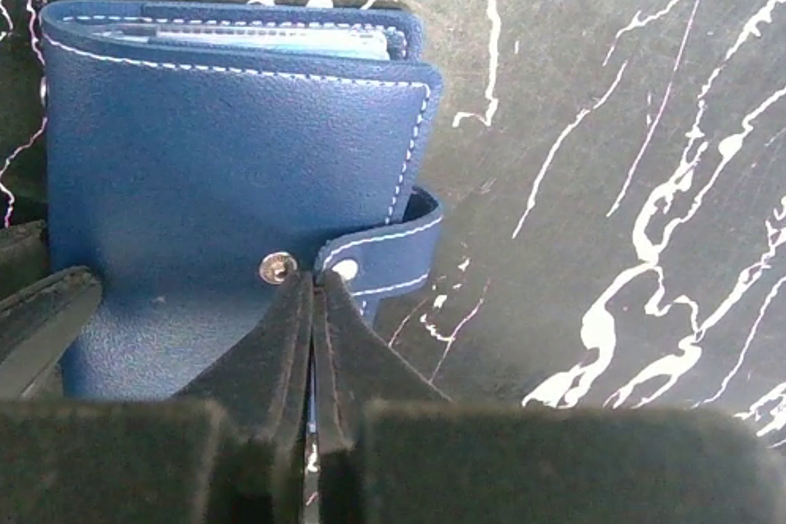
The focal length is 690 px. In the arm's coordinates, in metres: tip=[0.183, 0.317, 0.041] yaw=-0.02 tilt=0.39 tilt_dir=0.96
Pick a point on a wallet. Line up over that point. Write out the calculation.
Wallet: pixel (239, 112)
Spot straight below the gripper: (290, 225)
Error right in the image ≈ -0.013 m
Error up in the image ≈ 0.042 m
Image right, in the arm's axes = (cos(yaw), sin(yaw)) = (cos(-0.02), sin(-0.02)) = (1.000, -0.020)
Image up, in the arm's axes = (-sin(yaw), cos(yaw)) = (0.020, 1.000)
Move = error right × image right + error up × image up = -0.013 × (1.000, -0.020) + 0.042 × (0.020, 1.000) = (-0.012, 0.042) m
New position = tip + move = (0.183, 0.317) + (-0.012, 0.042) = (0.171, 0.359) m
Length of the move = √((-0.012)² + 0.042²) = 0.044 m
Lined up before the move (within 0.02 m)? 0.044 ≥ 0.02, so no
